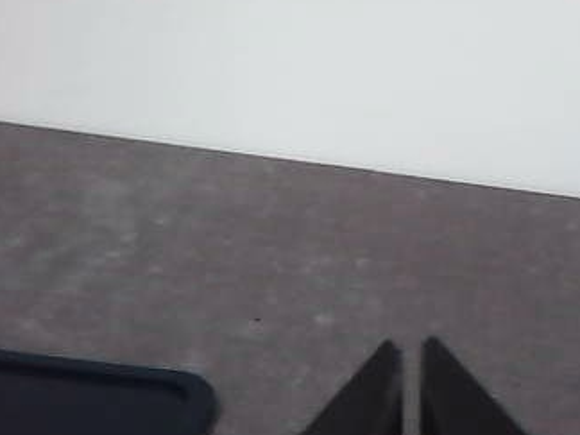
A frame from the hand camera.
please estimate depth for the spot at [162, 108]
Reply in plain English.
The range from the camera to the spot at [162, 108] is 75.4 cm.
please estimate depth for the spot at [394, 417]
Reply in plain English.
The range from the camera to the spot at [394, 417] is 10.4 cm.
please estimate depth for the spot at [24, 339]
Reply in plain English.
The range from the camera to the spot at [24, 339] is 46.9 cm.
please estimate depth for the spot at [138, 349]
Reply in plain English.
The range from the camera to the spot at [138, 349] is 46.5 cm.
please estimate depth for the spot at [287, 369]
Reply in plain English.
The range from the camera to the spot at [287, 369] is 45.3 cm.
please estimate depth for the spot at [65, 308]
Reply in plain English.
The range from the camera to the spot at [65, 308] is 50.1 cm.
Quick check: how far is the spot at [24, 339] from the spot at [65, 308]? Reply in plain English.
A straight line from the spot at [24, 339] to the spot at [65, 308] would be 3.7 cm long.
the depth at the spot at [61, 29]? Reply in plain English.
Along the camera's viewing axis, the spot at [61, 29] is 74.1 cm out.
